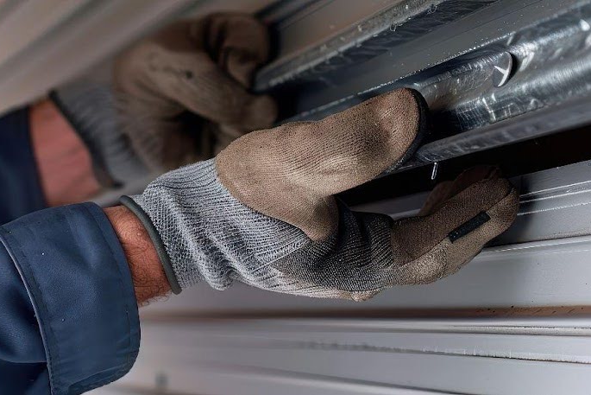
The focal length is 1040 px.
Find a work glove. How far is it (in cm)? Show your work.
Pixel: (303, 214)
Opposite edges: (123, 203), (516, 198)
Apparent size = √((516 − 123)² + (203 − 198)²) = 393 px
Real size ≈ 20.5 cm
Distance from the camera = focal length × real size ÷ apparent size = 1040 × 20.5 ÷ 393 = 54.2 cm
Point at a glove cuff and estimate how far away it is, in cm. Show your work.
Pixel: (100, 131)
Opposite edges: (72, 83), (129, 182)
Apparent size = √((129 − 72)² + (182 − 83)²) = 114 px
Real size ≈ 8.9 cm
Distance from the camera = focal length × real size ÷ apparent size = 1040 × 8.9 ÷ 114 = 81.2 cm
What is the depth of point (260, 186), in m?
0.527
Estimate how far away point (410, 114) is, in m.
0.500
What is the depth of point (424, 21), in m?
0.571
